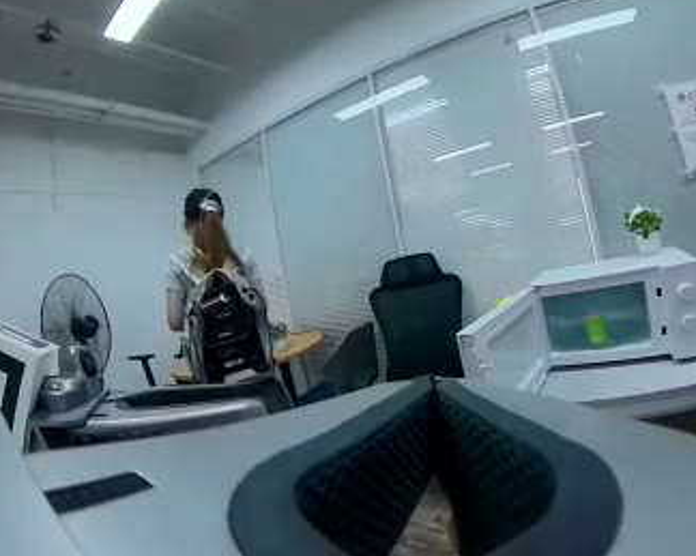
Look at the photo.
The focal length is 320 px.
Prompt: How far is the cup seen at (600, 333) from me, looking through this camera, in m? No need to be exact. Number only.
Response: 0.75

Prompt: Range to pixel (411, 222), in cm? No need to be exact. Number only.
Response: 199

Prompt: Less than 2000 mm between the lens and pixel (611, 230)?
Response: yep

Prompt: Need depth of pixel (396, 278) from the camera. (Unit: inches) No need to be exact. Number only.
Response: 75

